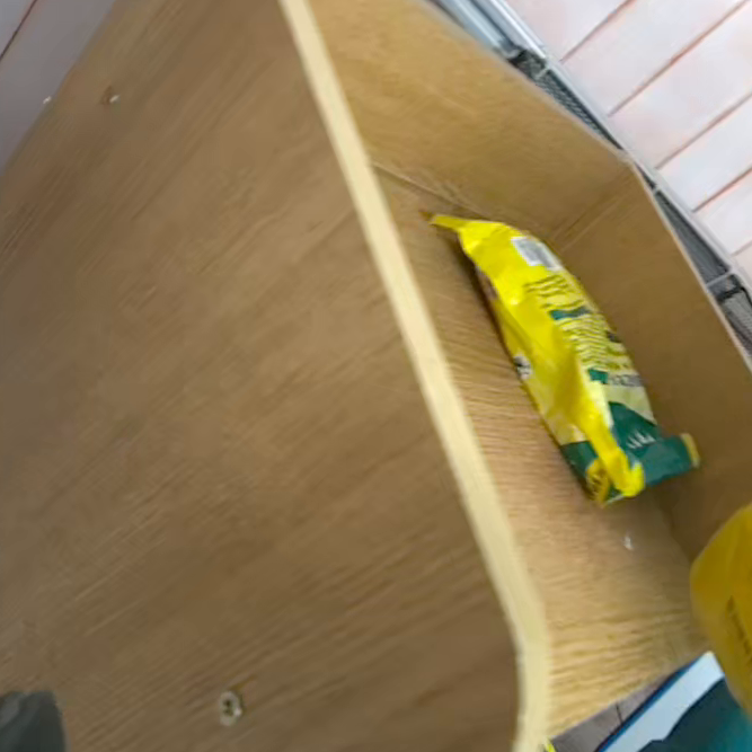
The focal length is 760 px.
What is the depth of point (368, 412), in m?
0.175
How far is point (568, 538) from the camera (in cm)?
32.0
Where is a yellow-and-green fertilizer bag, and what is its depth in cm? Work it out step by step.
Pixel: (567, 353)
Endpoints: (481, 221), (651, 484)
Size in the image = sqrt((651 - 481)^2 + (484 - 221)^2) = 313 px
Real size ≈ 14.4 cm
Distance from the camera = focal length * real size / size in the image = 760 * 14.4 / 313 = 35.0 cm
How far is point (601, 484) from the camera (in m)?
0.356
